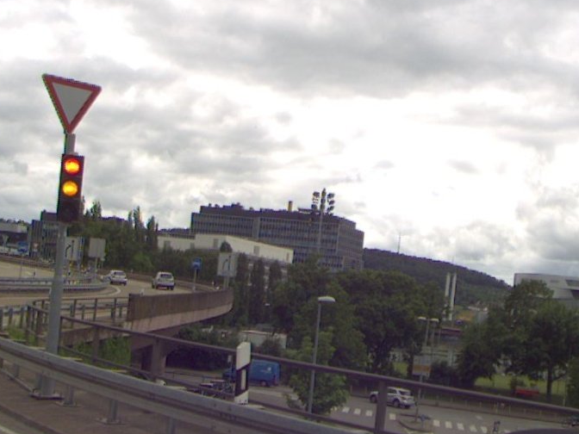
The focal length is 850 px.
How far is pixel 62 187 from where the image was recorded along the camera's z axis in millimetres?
11564

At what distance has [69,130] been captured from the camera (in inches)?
478

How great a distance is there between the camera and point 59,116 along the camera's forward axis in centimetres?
1211

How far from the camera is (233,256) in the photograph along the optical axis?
60.7 meters

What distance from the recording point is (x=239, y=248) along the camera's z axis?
60.6 meters

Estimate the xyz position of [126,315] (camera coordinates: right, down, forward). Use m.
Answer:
(-7.65, 4.49, 39.65)

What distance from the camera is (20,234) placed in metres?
52.2

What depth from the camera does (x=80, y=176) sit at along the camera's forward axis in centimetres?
1170

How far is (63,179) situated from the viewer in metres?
11.6

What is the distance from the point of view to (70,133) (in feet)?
39.8

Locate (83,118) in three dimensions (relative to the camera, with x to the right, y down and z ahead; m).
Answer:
(-2.87, -1.29, 12.15)
